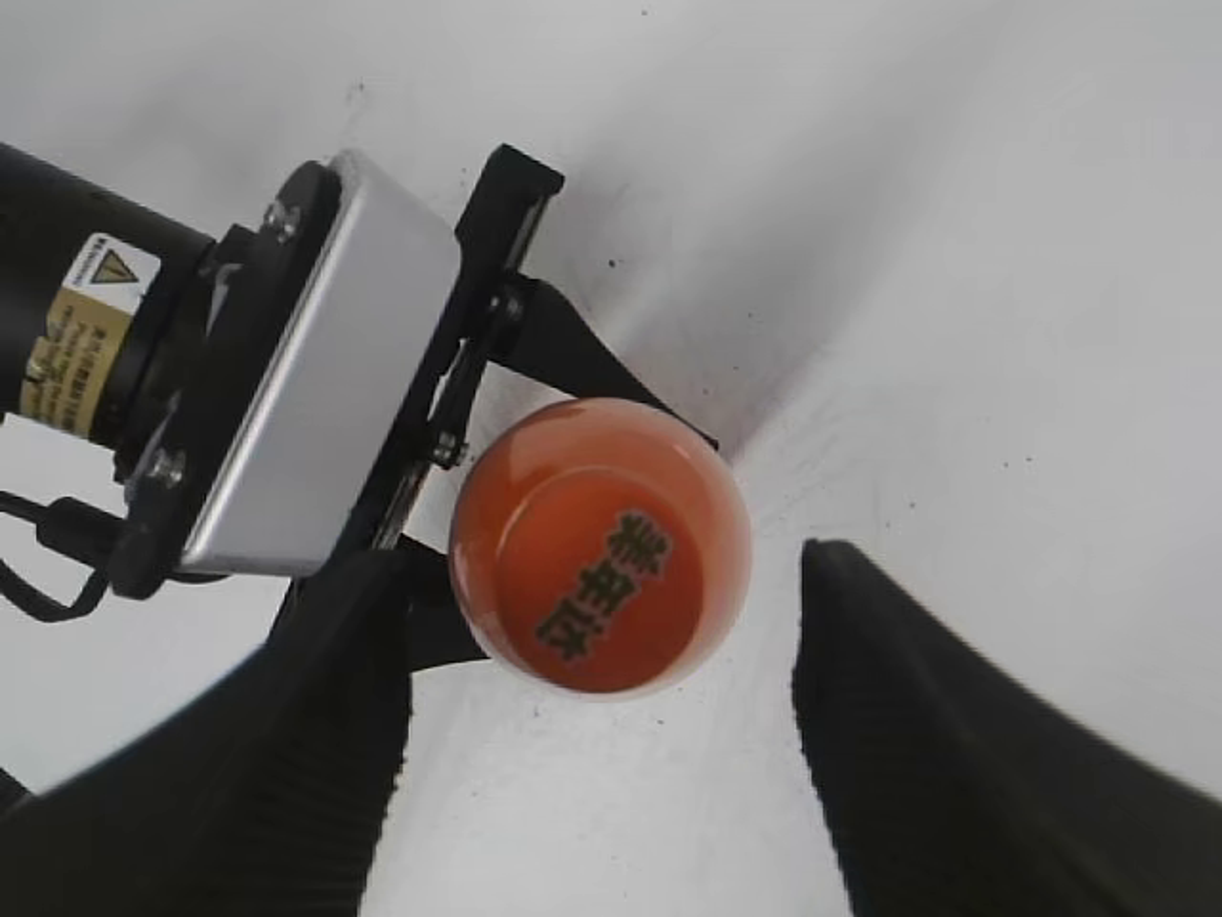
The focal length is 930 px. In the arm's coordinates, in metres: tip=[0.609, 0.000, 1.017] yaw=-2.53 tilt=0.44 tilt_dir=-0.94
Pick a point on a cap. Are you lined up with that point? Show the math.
Cap: pixel (602, 574)
Going straight down, the gripper lands at: (605, 594)
Offset right in the picture: about 0.000 m
Offset up in the picture: about 0.003 m
Picture right, in the arm's axes = (cos(yaw), sin(yaw)) = (cos(-2.53), sin(-2.53)) = (-0.819, -0.574)
Picture up, in the arm's axes = (-sin(yaw), cos(yaw)) = (0.574, -0.819)
Move = offset right * picture right + offset up * picture up = 0.000 * (-0.819, -0.574) + 0.003 * (0.574, -0.819) = (0.002, -0.002) m
New position = tip + move = (0.609, 0.000) + (0.002, -0.002) = (0.611, -0.002) m
Distance to move = sqrt(0.002^2 + (-0.002)^2) = 0.003 m
Lined up (within 0.02 m)? 0.003 < 0.02, so yes
